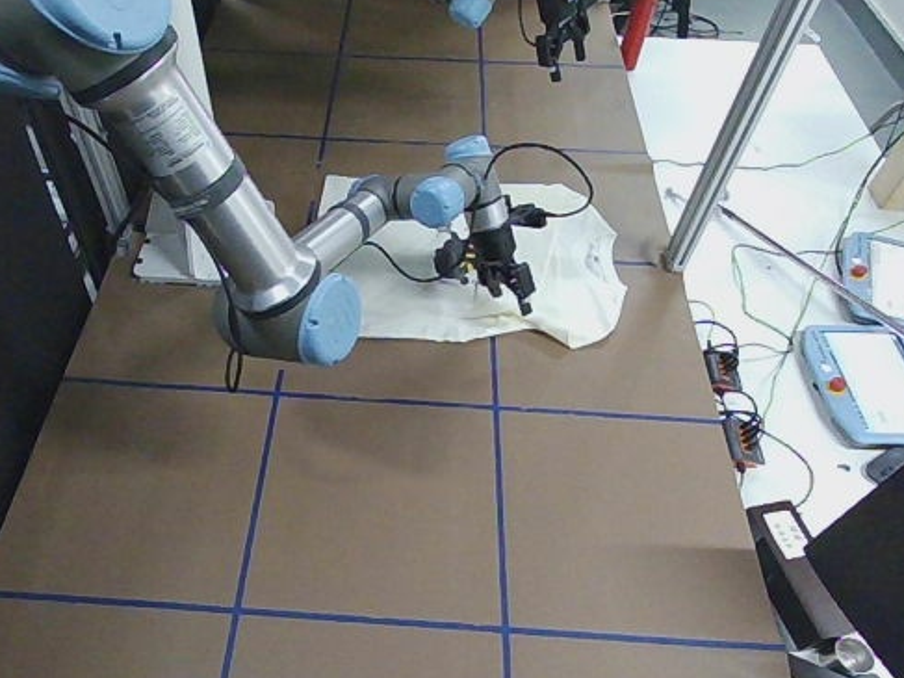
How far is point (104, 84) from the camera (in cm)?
60.4
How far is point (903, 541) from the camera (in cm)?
84.6
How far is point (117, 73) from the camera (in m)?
0.598
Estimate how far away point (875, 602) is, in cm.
91.6
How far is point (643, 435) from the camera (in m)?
1.203
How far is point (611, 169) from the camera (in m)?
1.632
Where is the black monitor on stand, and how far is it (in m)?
(869, 606), 0.927 m
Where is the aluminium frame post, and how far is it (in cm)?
(793, 13), 101.5 cm
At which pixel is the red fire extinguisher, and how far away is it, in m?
(641, 13), 1.971 m
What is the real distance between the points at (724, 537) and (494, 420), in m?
0.410
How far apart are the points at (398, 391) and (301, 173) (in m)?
0.684
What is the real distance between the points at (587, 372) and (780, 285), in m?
0.632
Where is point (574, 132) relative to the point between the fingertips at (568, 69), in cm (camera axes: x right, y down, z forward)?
9.0, 2.6, 26.1
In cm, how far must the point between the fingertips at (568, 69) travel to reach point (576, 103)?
36.9
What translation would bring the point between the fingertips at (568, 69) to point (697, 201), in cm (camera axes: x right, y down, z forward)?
19.6, 33.2, -16.0
